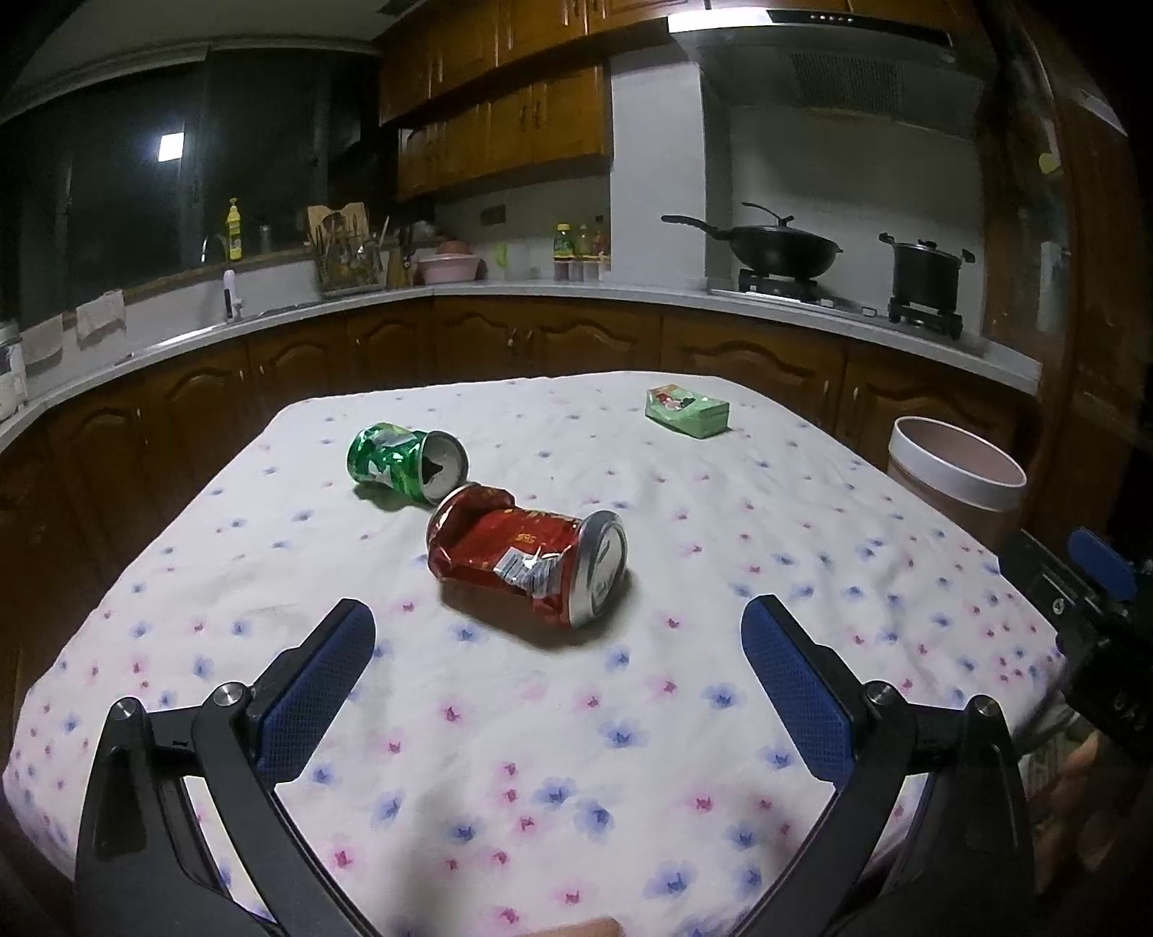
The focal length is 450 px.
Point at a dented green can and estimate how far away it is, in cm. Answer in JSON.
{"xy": [405, 462], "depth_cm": 29.7}
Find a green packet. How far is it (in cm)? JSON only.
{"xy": [686, 410], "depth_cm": 45.1}
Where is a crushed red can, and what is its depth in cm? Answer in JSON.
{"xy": [530, 566], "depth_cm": 19.5}
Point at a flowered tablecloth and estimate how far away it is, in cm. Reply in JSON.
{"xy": [576, 778], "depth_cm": 13.7}
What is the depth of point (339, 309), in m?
1.27
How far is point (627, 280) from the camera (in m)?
1.38
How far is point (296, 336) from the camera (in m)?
1.18
